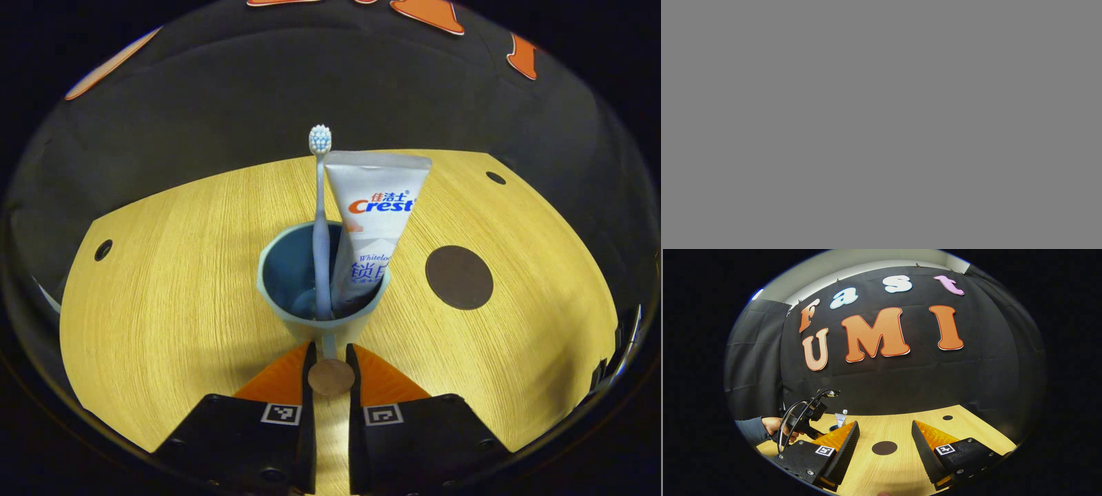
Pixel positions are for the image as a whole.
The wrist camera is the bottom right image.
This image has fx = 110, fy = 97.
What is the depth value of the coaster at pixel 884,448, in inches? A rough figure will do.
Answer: It's about 13 inches away.
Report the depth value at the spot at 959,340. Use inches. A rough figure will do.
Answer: Depth: 18 inches.
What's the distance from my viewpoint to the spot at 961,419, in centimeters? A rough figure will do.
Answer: The depth is 39 centimeters.
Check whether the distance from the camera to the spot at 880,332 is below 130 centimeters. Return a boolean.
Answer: true
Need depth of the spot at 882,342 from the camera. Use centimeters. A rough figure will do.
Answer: Somewhere near 56 centimeters.
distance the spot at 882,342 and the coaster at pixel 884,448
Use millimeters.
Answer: They're about 552 millimeters apart.
